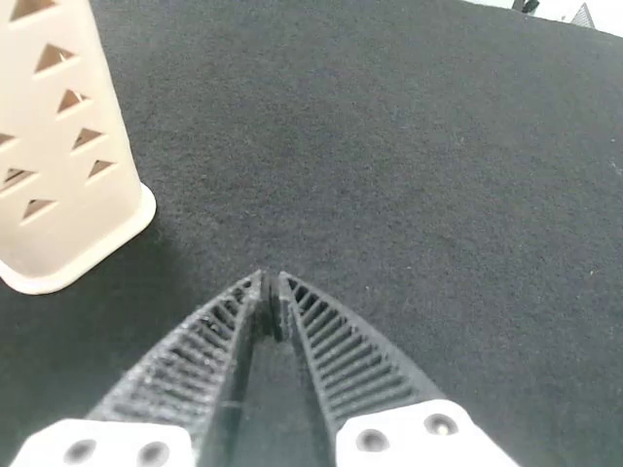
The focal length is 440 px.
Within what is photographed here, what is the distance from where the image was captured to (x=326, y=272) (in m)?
0.20

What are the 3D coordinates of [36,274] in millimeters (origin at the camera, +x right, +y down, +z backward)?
(-109, 19, -180)

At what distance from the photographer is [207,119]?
0.25 meters

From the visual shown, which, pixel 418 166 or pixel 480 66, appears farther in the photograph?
pixel 480 66

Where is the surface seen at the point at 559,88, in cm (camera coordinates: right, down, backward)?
(16.8, -9.3, -29.5)

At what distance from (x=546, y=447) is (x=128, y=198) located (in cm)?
19.5

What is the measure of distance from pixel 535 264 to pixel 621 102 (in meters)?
0.16

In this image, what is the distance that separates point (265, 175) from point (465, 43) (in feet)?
0.63

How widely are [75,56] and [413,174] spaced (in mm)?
168

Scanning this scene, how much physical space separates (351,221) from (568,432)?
0.406 feet

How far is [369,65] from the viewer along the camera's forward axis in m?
0.29

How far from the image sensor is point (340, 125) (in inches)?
10.20

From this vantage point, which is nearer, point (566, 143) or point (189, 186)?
point (189, 186)

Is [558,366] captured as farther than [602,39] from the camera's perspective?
No

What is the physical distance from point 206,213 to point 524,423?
0.533 ft

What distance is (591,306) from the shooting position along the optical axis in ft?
0.66

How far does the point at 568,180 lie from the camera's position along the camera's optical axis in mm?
247

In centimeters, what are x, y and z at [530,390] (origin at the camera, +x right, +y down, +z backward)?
(9.0, 6.6, -17.8)

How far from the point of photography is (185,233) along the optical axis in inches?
8.20

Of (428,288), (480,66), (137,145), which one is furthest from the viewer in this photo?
(480,66)

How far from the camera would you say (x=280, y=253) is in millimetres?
206

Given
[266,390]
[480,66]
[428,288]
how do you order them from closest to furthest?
[266,390] → [428,288] → [480,66]

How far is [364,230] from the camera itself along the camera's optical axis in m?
0.22
